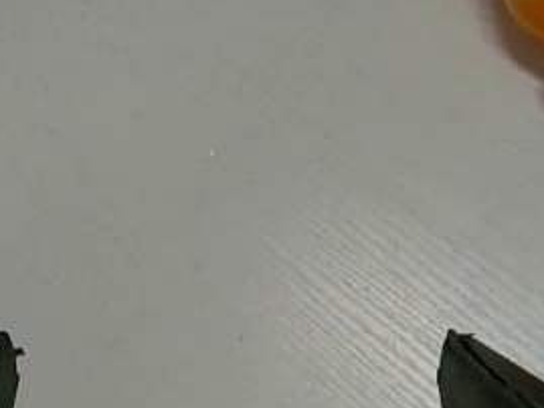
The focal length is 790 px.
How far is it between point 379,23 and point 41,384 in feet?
0.759

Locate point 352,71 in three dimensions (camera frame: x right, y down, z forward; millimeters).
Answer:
(38, -62, 380)

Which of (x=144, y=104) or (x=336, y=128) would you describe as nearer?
(x=336, y=128)

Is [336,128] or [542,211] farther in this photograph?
[336,128]

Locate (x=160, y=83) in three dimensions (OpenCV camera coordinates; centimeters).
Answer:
(-5.5, -5.9, 39.8)

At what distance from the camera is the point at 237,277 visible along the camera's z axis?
351mm

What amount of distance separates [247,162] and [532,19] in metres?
0.138

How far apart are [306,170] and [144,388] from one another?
122mm

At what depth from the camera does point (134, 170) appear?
15.03 inches

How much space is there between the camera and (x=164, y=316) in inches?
13.80

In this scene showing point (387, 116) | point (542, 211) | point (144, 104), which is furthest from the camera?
point (144, 104)

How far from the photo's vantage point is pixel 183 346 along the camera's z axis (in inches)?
13.54

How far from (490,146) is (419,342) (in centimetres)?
9.4

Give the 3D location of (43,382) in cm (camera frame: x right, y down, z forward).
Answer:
(-10.3, 8.0, 34.9)

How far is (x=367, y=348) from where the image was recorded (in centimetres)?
32.9

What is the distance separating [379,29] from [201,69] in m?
0.088

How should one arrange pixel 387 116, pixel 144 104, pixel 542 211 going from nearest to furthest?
pixel 542 211, pixel 387 116, pixel 144 104

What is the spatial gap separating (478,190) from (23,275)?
0.212m

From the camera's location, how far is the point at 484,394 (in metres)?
0.118

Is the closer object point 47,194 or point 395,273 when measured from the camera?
point 395,273

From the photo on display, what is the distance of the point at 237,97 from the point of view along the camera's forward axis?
15.21 inches

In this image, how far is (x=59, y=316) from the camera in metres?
0.360

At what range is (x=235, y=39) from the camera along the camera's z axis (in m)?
0.399
